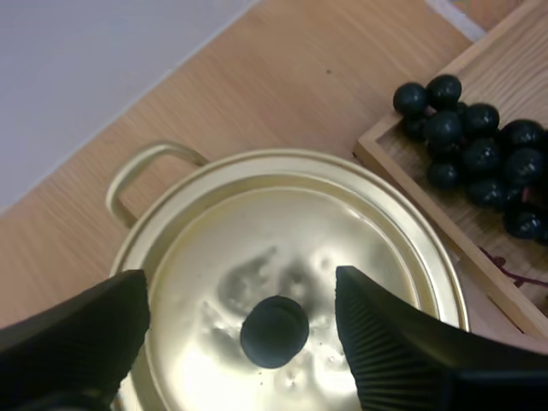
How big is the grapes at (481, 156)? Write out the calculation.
True size: about 1.9 cm
Edge pixels: (474, 140), (487, 171)
Size in the image = sqrt((487 - 474)^2 + (171 - 140)^2) = 34 px
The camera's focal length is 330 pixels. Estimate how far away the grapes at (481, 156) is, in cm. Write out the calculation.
Depth = focal length * true size / size in the image = 330 * 1.9 / 34 = 18.4 cm
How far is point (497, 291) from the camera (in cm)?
19.9
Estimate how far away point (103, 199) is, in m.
0.256
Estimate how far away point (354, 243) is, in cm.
16.1
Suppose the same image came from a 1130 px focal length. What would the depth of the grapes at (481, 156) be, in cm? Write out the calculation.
Depth = focal length * true size / size in the image = 1130 * 1.9 / 34 = 63.1 cm
